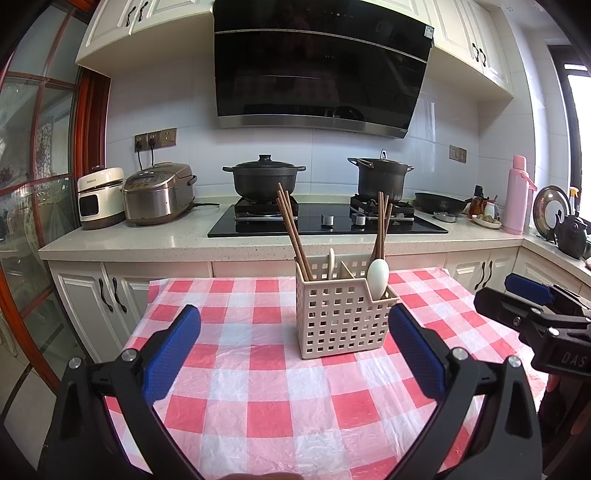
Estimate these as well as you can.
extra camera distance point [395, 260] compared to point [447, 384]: 557 mm
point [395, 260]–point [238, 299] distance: 440 mm
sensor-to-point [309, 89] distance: 791 mm
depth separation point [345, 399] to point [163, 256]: 270 mm
